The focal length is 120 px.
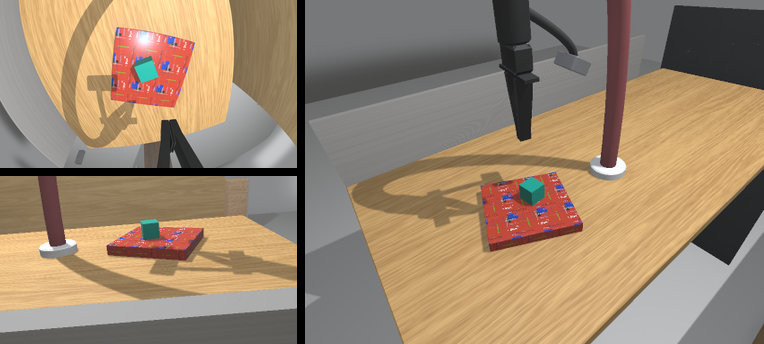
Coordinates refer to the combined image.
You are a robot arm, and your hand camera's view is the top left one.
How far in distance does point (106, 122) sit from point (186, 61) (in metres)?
0.317

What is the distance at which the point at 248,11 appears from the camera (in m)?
0.327

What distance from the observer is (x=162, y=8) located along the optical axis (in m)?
0.229

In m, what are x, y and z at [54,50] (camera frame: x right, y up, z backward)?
(-0.265, 0.096, -0.252)

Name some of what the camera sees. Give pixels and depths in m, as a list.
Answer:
- box (165, 61): 0.263 m
- cube (146, 70): 0.230 m

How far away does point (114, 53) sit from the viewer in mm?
250

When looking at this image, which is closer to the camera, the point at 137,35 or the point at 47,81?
the point at 137,35

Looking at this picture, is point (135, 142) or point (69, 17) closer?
point (69, 17)

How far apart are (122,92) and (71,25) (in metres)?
0.224

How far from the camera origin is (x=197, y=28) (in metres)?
0.252

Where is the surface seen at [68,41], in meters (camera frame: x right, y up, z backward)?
(-0.210, 0.113, -0.246)

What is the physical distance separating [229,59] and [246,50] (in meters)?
0.320

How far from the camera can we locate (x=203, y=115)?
38.4 centimetres

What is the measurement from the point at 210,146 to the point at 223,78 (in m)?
2.634

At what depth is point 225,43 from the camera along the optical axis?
26.8 cm

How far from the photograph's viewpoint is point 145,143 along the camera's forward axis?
1674 mm

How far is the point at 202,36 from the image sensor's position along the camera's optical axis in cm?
26.1

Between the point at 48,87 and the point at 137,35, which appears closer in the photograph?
the point at 137,35
